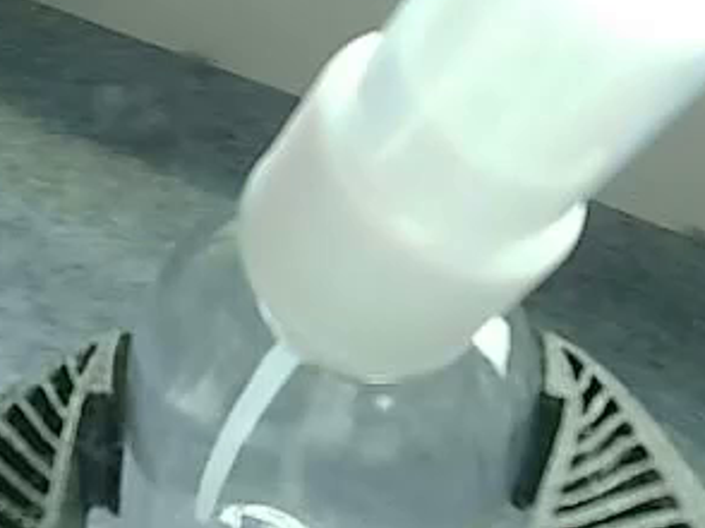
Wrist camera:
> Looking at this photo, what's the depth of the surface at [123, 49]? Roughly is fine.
about 20 in
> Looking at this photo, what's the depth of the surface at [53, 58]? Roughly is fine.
about 19 in
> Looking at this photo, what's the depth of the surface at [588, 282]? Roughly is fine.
about 17 in
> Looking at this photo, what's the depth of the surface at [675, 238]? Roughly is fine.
about 18 in
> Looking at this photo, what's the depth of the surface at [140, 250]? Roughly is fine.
about 15 in
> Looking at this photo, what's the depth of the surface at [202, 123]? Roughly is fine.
about 19 in
